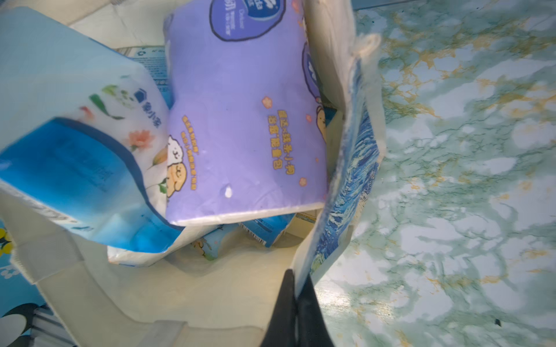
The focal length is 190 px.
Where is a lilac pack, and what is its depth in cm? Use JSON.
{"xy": [248, 134], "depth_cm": 9.3}
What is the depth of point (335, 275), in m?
0.35
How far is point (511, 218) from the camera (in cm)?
29.4
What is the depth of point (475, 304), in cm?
29.5
